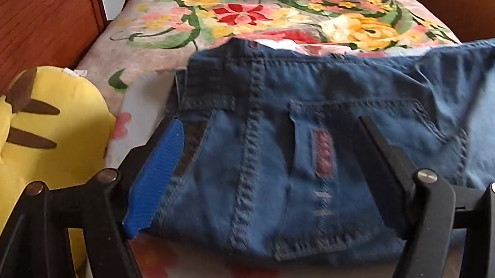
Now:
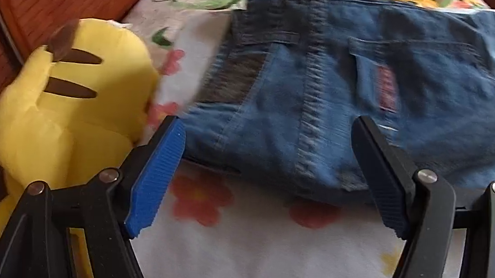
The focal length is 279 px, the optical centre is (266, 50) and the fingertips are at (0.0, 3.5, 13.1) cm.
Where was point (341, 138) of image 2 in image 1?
[275, 209]
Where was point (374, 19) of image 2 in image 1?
[315, 79]
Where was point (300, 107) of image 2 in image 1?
[235, 180]
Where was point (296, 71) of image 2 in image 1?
[234, 140]
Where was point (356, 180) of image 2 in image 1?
[287, 249]
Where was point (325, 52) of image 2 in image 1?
[264, 117]
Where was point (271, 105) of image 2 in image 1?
[209, 178]
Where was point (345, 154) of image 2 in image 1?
[278, 224]
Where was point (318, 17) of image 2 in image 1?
[256, 81]
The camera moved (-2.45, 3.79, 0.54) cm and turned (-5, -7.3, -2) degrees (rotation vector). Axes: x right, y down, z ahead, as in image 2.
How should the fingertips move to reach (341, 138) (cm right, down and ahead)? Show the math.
In image 1: (275, 209)
Lens distortion: too large to triangulate
Estimated depth ≈ 17.0 cm
Right of the camera ≈ 4.8 cm
Down from the camera ≈ 5.7 cm
From the fingertips = (right, down, depth) - fingertips = (4.8, 5.7, 17.0) - (0.0, 3.5, 13.1) = (4.8, 2.2, 3.9) cm
Between the fingers? no
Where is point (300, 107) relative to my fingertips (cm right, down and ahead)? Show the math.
In image 1: (235, 180)
Lens distortion: too large to triangulate
Estimated depth ≈ 19.0 cm
Right of the camera = (x - centre x) × depth / focal length = (300 - 266) × 19.0 / 279 = 2.3 cm
Down from the camera = (y - centre y) × depth / focal length = (107 - 50) × 19.0 / 279 = 3.9 cm
From the fingertips = (right, down, depth) - fingertips = (2.3, 3.9, 19.0) - (0.0, 3.5, 13.1) = (2.3, 0.4, 5.9) cm
Between the fingers? no
